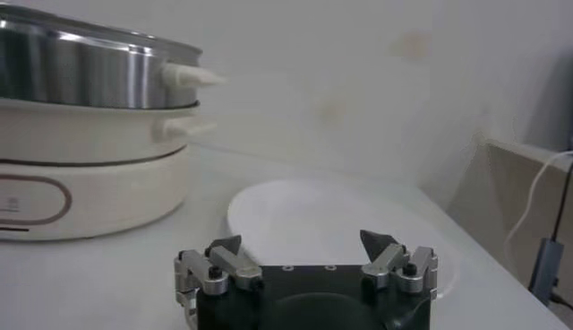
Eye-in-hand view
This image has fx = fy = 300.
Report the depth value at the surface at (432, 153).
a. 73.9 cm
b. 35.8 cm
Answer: a
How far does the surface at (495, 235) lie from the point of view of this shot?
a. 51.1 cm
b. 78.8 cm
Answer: b
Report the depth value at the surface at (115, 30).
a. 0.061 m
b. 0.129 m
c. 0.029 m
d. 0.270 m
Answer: d
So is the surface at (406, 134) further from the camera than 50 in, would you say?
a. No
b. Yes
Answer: a
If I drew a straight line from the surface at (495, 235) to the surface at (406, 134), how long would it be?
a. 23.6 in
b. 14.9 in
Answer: b
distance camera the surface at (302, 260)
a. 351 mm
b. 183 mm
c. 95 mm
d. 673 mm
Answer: a
